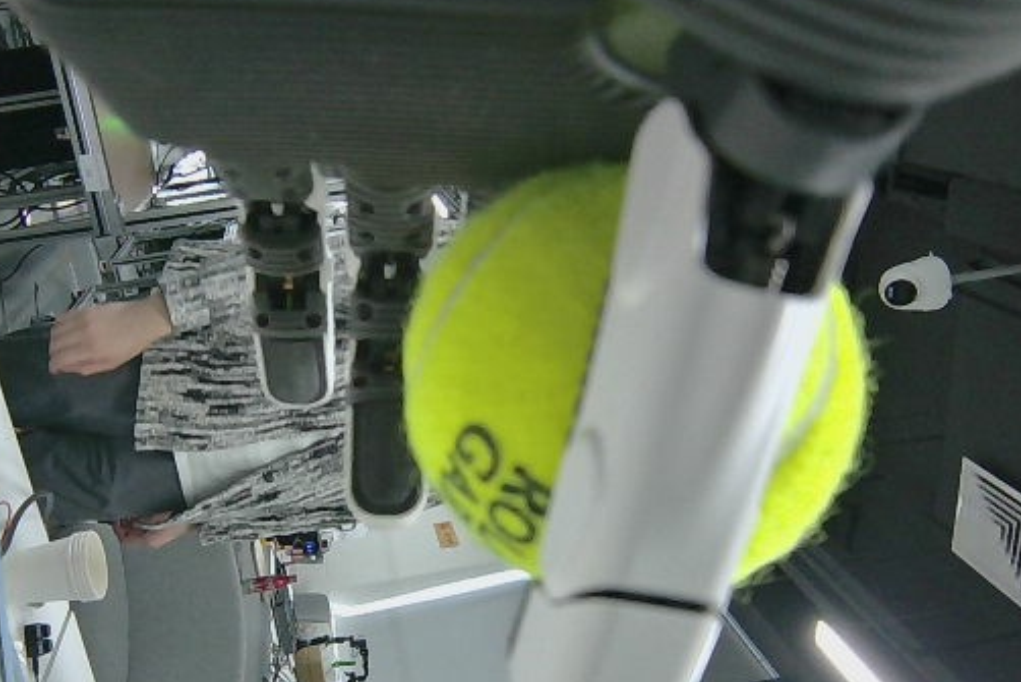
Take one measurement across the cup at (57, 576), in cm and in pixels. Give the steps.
Real span ≈ 6.8 cm
Edges: (48, 541), (63, 599)
Span in pixels = √((63 − 48)² + (599 − 541)²) = 60 px
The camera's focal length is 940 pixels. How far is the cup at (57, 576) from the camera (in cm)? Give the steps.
Distance = focal length × real span / span in pixels = 940 × 6.8 / 60 = 106.5 cm
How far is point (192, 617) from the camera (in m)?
2.112
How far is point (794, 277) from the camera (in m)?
0.074
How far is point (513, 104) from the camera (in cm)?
8.8
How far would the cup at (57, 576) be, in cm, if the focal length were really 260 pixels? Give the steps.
Distance = focal length × real span / span in pixels = 260 × 6.8 / 60 = 29.5 cm
